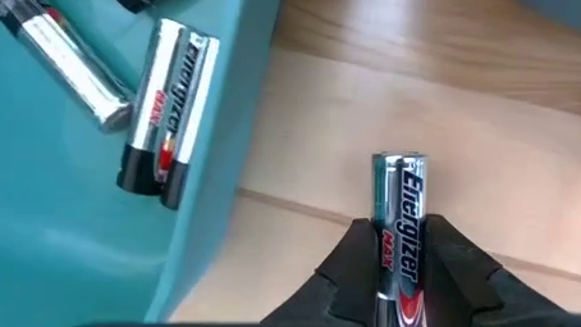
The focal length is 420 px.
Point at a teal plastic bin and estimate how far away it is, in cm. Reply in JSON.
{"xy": [64, 253], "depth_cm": 13.3}
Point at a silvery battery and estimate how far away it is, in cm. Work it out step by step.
Location: (39, 26)
Edge pixels: (46, 67), (78, 37)
Apparent size = √((78 - 46)² + (67 - 37)²) = 44 px
Actual size ≈ 1.2 cm
Depth = focal length × actual size / apparent size = 420 × 1.2 / 44 = 11.5 cm
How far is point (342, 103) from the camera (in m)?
0.12
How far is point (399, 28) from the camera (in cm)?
11.8
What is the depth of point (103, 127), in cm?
11.9
